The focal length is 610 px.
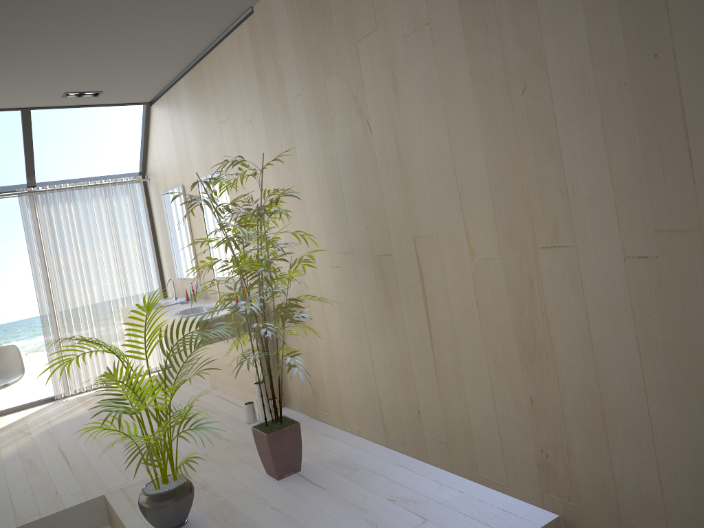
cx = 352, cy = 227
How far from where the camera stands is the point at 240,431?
4.13 m

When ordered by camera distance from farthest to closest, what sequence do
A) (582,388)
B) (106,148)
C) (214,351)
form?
(106,148)
(214,351)
(582,388)

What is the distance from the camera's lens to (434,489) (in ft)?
9.30

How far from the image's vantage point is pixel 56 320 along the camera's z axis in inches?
234

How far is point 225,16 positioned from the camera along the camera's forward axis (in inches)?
158

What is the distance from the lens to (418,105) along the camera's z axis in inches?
109

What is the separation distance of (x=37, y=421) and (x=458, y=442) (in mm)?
4126

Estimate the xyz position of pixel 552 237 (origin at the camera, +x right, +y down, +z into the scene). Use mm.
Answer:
(743, 37, 2257)

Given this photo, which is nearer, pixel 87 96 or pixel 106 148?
pixel 87 96

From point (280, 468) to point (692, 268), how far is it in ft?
7.50

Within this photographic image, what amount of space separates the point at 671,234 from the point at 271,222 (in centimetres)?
280

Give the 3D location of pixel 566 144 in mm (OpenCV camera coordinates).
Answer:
(755, -294, 2145)

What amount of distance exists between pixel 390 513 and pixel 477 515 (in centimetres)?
38

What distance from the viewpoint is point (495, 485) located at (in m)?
2.73

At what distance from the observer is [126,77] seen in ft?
16.5

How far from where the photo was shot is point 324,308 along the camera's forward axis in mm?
3781

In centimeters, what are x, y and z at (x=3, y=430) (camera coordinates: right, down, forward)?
(-300, 174, 523)

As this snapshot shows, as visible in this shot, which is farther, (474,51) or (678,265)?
(474,51)

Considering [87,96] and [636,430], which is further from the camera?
[87,96]

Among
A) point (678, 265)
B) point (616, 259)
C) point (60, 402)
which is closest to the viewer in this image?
point (678, 265)

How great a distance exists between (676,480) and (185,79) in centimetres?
452

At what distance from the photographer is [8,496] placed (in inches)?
144

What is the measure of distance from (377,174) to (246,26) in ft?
5.47
